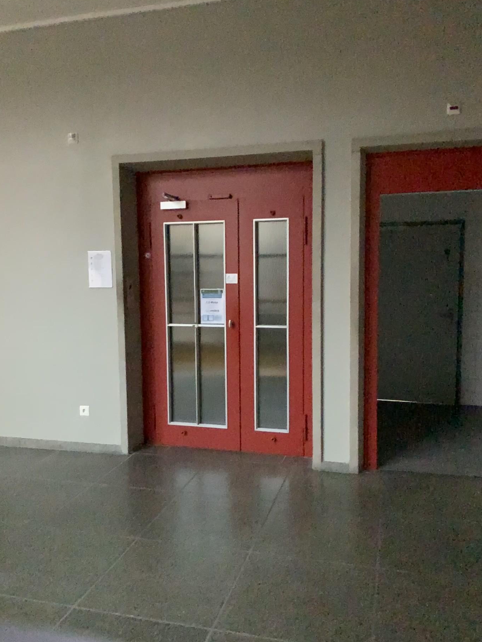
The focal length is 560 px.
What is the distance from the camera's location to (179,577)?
2.82 m

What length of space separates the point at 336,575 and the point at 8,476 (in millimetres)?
2583

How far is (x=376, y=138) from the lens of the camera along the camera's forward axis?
402cm

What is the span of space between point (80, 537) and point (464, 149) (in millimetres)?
3552

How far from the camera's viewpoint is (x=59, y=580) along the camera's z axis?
2.79m

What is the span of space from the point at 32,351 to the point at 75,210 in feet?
4.20

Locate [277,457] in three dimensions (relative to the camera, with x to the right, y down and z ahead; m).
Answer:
(0.30, 1.11, 4.59)

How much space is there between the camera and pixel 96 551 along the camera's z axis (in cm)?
308

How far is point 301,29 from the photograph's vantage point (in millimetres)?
4099

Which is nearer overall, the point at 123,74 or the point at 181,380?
the point at 123,74

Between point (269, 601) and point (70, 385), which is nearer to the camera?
point (269, 601)

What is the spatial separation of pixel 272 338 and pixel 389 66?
221cm

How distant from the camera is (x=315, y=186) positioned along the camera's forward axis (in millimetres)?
4166

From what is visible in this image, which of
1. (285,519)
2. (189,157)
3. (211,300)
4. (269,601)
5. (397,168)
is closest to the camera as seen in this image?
(269,601)

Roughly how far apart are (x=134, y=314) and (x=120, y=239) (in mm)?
628

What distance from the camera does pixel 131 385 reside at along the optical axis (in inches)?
187

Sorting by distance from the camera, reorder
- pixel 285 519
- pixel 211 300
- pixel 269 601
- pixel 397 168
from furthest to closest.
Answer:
pixel 211 300
pixel 397 168
pixel 285 519
pixel 269 601

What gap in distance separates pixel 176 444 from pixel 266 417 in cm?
82

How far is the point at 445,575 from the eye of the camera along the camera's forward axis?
2828 mm

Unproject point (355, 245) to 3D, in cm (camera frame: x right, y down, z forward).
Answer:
(85, -57, 420)

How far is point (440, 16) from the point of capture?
3841 millimetres

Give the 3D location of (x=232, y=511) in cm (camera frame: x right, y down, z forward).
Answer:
(-5, 120, 358)

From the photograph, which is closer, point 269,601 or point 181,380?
point 269,601
